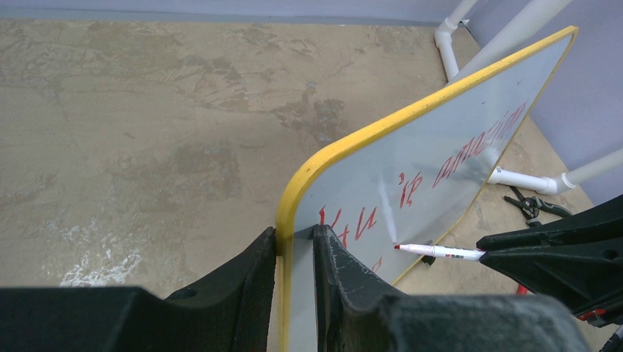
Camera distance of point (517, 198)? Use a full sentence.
The distance between the camera and point (517, 198) comes out to 586 millimeters.
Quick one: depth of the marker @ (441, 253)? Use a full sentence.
Along the camera's viewing axis, the marker @ (441, 253) is 279 millimeters out.
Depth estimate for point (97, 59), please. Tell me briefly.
Along the camera's viewing axis, point (97, 59) is 399 millimeters out.
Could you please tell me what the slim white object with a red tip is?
It is a marker.
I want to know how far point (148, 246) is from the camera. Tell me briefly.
The range from the camera to point (148, 246) is 325 millimeters.
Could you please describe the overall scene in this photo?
A black gripper is close to a white panel with a yellow border and red handwritten marks on it, standing over a worn brown surface. On the right, another black gripper holds a white marker with a red tip against the panel. White pipes and a pale bluish-grey surface can be seen in the background.
